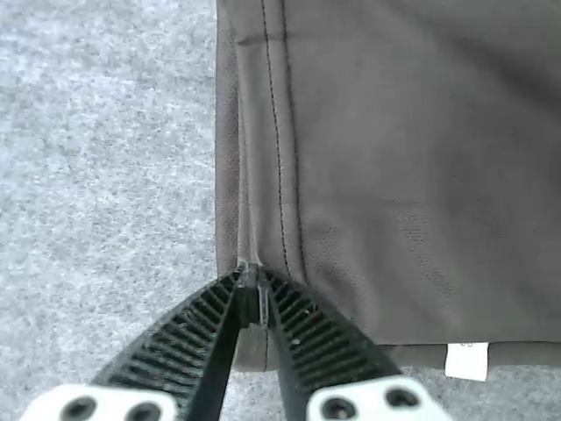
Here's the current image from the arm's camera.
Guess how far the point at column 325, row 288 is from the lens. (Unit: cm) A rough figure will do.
15 centimetres

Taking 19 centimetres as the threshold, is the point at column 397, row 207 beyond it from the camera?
no

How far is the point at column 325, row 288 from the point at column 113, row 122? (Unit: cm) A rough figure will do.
10 centimetres

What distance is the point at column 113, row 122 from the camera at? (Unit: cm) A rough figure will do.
15 centimetres

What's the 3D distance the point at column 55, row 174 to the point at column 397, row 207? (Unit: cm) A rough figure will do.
13 centimetres

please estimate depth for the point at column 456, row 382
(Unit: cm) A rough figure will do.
16 centimetres

